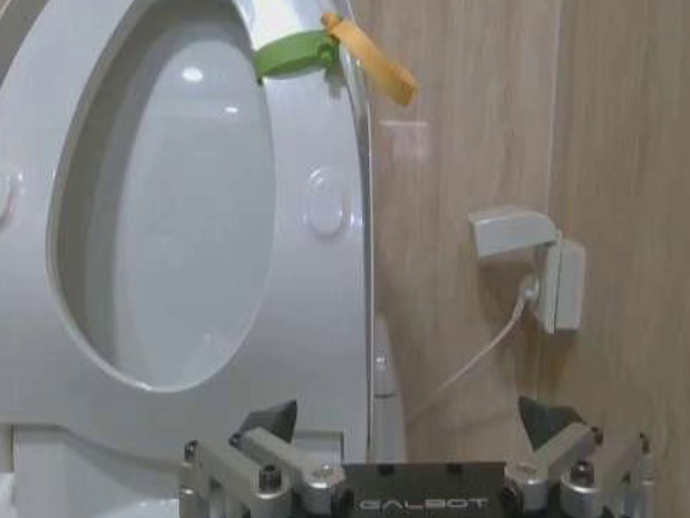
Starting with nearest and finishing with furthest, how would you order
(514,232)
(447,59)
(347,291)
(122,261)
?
(347,291) → (122,261) → (514,232) → (447,59)

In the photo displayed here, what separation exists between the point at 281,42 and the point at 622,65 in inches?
15.80

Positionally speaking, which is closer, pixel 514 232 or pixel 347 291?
pixel 347 291

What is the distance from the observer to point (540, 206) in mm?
709

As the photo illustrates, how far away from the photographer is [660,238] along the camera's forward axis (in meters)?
0.443

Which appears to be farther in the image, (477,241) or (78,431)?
(477,241)

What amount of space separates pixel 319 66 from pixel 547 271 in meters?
0.389

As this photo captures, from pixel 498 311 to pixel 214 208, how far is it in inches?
18.15

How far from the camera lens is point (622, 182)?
0.518 meters

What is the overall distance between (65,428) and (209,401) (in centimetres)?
12.7

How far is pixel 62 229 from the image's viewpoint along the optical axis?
17.15 inches

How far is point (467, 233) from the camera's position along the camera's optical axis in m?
0.718

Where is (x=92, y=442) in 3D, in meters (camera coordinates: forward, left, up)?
(0.421, 0.217, -0.120)

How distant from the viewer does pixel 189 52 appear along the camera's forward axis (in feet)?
1.585

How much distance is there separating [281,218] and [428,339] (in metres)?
0.397

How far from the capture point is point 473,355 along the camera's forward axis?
0.725 metres

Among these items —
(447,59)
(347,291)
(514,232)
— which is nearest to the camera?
(347,291)

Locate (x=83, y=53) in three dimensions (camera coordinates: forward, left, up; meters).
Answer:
(0.452, 0.237, 0.141)

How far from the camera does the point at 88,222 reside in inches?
17.83

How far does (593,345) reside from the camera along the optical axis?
0.581 meters

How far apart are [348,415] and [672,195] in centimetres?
35.4

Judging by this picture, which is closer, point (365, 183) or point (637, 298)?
point (365, 183)

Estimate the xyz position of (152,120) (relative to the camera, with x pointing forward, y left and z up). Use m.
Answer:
(0.479, 0.187, 0.102)
